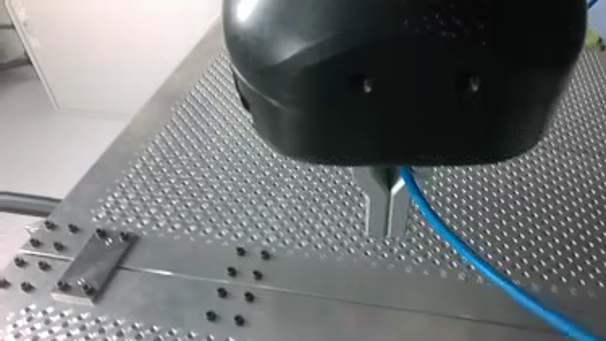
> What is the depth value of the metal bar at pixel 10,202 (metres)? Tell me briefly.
Approximately 0.676 metres.
